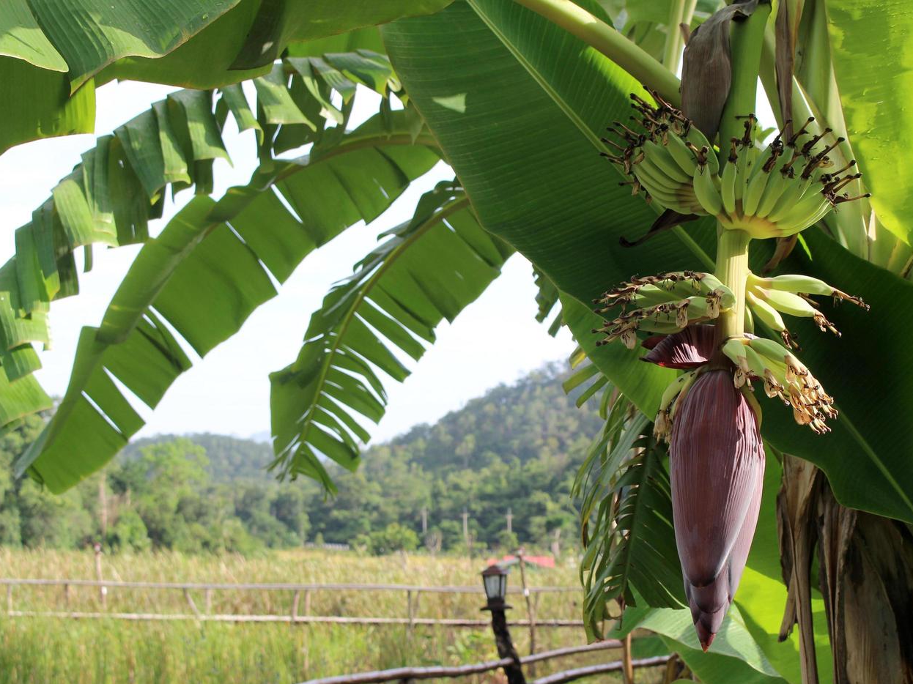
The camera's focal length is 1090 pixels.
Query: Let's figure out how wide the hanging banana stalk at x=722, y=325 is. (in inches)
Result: 9.3
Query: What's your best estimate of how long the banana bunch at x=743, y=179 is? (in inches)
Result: 10.4
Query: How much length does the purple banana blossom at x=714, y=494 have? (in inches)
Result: 10.2
